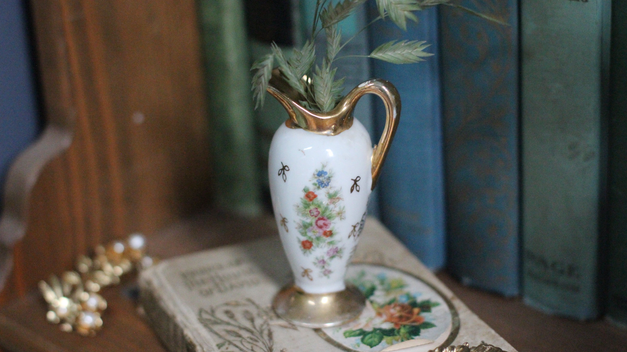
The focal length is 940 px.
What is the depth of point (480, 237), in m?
0.376
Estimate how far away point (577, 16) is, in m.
0.324
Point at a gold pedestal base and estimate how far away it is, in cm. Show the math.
Location: (318, 306)
Endpoints: (272, 306), (365, 306)
Span in the image = 365 - 272 = 93 px
Physical span ≈ 3.4 cm
Depth = focal length × physical span / span in the image = 940 × 3.4 / 93 = 34.4 cm
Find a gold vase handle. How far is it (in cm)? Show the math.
Location: (390, 121)
Endpoints: (374, 188), (384, 79)
Span in the image = √((384 - 374)² + (188 - 79)²) = 109 px
Physical span ≈ 3.8 cm
Depth = focal length × physical span / span in the image = 940 × 3.8 / 109 = 32.8 cm
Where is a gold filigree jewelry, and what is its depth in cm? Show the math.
Location: (90, 281)
Endpoints: (49, 321), (143, 236)
Span in the image = √((143 - 49)² + (321 - 236)²) = 127 px
Physical span ≈ 5.4 cm
Depth = focal length × physical span / span in the image = 940 × 5.4 / 127 = 40.0 cm
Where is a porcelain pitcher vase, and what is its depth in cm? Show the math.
Location: (324, 198)
Endpoints: (311, 326), (352, 89)
Span in the image = √((352 - 311)² + (326 - 89)²) = 241 px
Physical span ≈ 8.4 cm
Depth = focal length × physical span / span in the image = 940 × 8.4 / 241 = 32.8 cm
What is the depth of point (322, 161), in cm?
31.8
